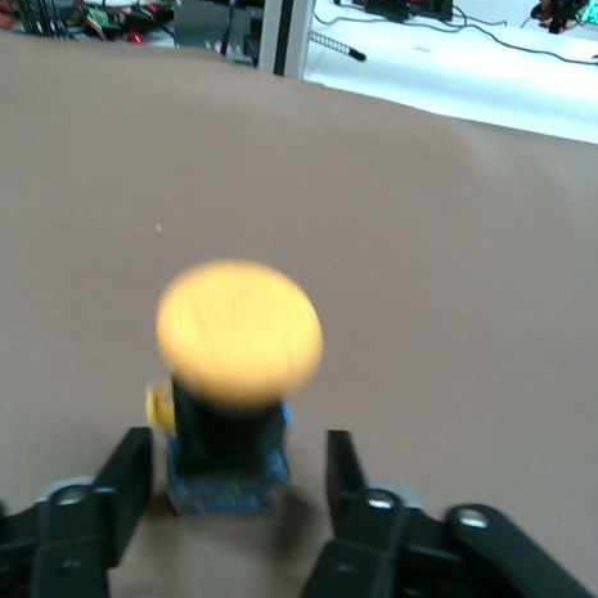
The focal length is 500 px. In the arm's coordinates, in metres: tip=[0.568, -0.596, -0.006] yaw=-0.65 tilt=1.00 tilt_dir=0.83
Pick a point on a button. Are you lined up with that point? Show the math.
Button: at (237, 380)
Going straight down, the gripper lands at: (238, 483)
Offset right in the picture ≈ -0.006 m
Offset up in the picture ≈ -0.013 m (measured parallel to the ground, though from here the point appears above the landing spot)
Picture right, in the arm's axes = (cos(yaw), sin(yaw)) = (cos(-0.65), sin(-0.65)) = (0.796, -0.605)
Picture up, in the arm's axes = (-sin(yaw), cos(yaw)) = (0.605, 0.796)
Move = offset right * picture right + offset up * picture up = -0.006 * (0.796, -0.605) + (-0.013) * (0.605, 0.796) = (-0.013, -0.007) m
Target = tip + move = (0.568, -0.596) + (-0.013, -0.007) = (0.555, -0.603) m
Length of the move = sqrt((-0.013)^2 + (-0.007)^2) = 0.015 m
Lined up (within 0.02 m)? 0.015 < 0.02, so yes
